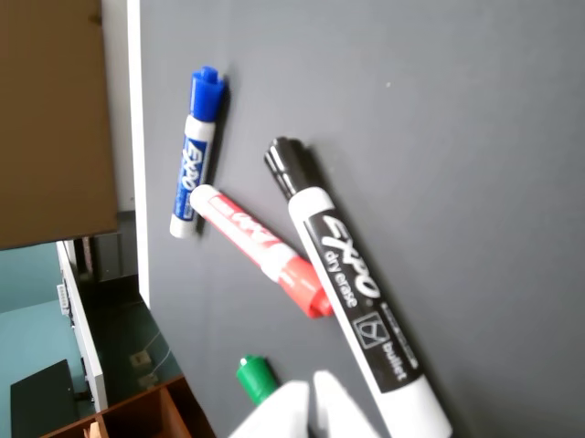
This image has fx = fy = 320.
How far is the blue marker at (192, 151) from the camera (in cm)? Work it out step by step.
True span ≈ 1.7 cm
Edge pixels: (182, 150), (209, 154)
Apparent span = √((209 - 182)² + (154 - 150)²) = 27 px
Distance from the camera = focal length × true span / apparent span = 320 × 1.7 / 27 = 20.1 cm
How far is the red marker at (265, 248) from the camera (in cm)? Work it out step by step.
True span ≈ 1.6 cm
Edge pixels: (253, 262), (276, 237)
Apparent span = √((276 - 253)² + (262 - 237)²) = 34 px
Distance from the camera = focal length × true span / apparent span = 320 × 1.6 / 34 = 15.1 cm
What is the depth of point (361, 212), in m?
0.116
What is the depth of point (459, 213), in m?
0.089
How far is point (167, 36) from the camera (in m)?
0.238
